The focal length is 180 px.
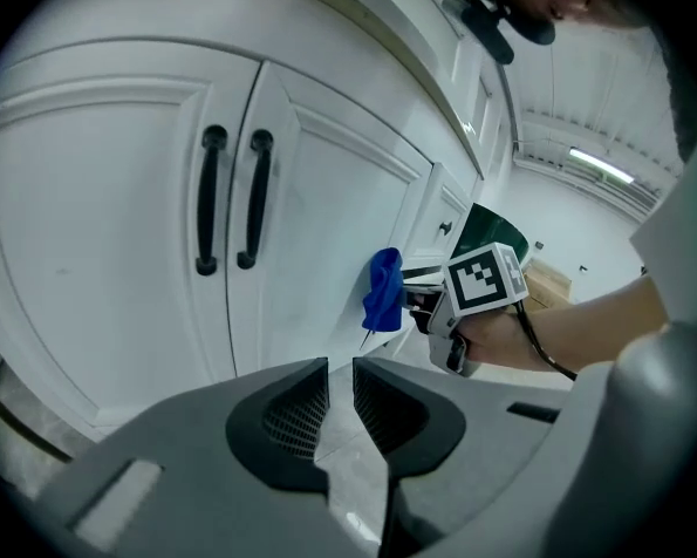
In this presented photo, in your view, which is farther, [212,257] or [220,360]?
[220,360]

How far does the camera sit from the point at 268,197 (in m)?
0.14

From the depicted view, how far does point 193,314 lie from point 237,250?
84mm

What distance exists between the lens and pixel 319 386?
96mm

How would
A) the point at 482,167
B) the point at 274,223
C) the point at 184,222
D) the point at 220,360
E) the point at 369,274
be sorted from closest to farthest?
the point at 184,222, the point at 274,223, the point at 220,360, the point at 369,274, the point at 482,167

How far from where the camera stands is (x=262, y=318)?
0.672 ft

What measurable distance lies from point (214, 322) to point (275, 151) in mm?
183

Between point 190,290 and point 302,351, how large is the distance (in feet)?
0.69

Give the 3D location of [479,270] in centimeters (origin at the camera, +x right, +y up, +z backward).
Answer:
(13.8, 0.8, -16.3)

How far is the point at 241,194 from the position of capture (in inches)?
4.85

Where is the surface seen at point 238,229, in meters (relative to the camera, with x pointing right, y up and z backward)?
(-0.096, 0.043, -0.136)

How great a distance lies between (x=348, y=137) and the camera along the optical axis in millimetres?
154

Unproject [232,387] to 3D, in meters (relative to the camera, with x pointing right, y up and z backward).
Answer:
(-0.052, -0.050, -0.065)

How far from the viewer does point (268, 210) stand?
147mm

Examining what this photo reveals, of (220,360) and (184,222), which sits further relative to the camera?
(220,360)

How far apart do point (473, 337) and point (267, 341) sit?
0.26 meters

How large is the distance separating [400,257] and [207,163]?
0.27 metres

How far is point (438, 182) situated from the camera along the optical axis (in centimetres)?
28.6

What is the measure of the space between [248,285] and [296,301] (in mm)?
73

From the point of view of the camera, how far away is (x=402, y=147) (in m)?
0.20

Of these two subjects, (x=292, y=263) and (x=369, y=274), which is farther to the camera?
(x=369, y=274)

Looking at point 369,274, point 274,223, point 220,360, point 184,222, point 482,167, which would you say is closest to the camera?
point 184,222

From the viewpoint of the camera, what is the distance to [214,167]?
0.291ft
